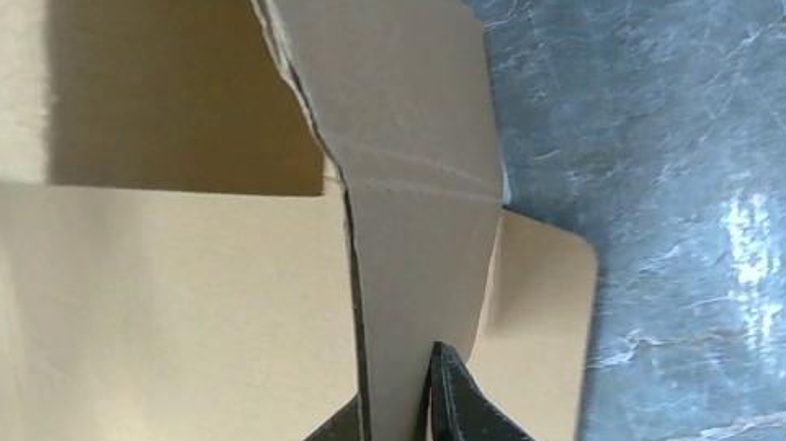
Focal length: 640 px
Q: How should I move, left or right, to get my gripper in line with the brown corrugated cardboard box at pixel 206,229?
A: Left
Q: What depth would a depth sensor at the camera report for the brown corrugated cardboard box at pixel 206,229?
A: 11.5 inches
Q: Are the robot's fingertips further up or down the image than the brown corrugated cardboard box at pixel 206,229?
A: Down
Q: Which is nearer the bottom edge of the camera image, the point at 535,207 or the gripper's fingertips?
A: The gripper's fingertips
